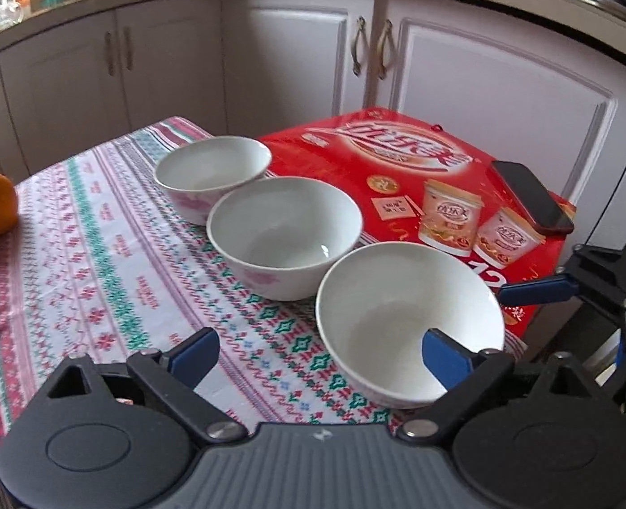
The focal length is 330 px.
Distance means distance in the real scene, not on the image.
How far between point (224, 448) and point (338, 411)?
0.15m

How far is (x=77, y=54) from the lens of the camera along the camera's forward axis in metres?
0.64

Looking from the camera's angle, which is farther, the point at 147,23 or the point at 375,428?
the point at 147,23

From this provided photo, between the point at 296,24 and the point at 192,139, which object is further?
the point at 296,24

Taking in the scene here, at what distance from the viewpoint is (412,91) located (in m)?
0.63

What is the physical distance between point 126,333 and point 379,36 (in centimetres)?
71.1

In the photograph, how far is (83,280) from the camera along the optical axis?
24.3 cm

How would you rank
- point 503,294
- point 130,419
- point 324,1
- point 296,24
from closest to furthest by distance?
point 130,419 → point 503,294 → point 324,1 → point 296,24

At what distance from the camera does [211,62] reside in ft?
3.23

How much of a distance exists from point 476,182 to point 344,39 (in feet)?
1.60

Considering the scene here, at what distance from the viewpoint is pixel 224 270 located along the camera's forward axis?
0.863 feet

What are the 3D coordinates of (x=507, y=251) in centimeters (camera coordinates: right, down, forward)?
(21.0, -0.3, 31.7)

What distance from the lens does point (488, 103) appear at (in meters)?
0.52

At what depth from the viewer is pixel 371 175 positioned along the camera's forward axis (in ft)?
1.31

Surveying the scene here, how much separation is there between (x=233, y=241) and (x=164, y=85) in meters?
0.96

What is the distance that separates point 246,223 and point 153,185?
0.555 ft

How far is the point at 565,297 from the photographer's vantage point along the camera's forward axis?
162mm

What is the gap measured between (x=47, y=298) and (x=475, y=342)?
33.5 centimetres

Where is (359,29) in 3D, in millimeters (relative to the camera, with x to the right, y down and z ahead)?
(99, -494, 608)

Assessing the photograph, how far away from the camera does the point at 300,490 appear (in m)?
0.04

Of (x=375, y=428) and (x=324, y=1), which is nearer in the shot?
(x=375, y=428)

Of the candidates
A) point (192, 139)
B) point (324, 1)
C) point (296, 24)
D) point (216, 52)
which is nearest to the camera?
point (192, 139)

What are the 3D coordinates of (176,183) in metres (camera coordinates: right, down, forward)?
(-0.132, -0.068, 0.298)
